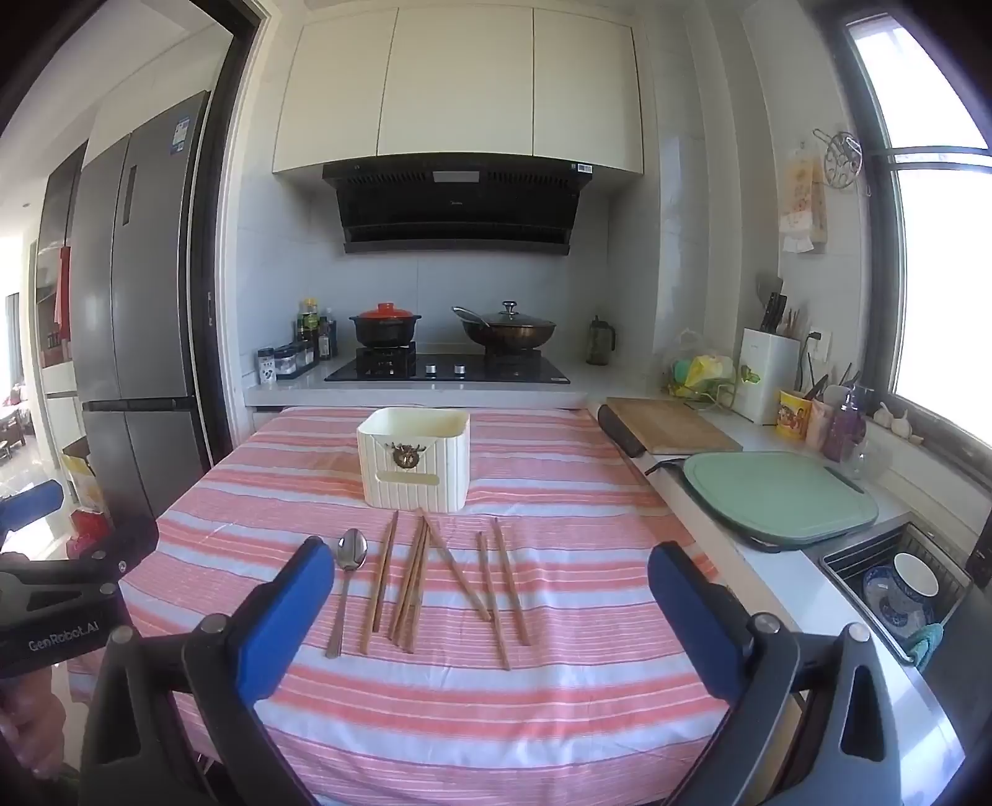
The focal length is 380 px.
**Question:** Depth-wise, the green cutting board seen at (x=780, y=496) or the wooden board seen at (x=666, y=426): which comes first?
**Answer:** green cutting board

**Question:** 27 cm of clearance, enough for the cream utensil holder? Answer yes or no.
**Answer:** yes

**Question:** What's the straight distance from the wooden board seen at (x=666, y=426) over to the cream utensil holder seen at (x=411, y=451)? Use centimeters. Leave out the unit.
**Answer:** 52.6

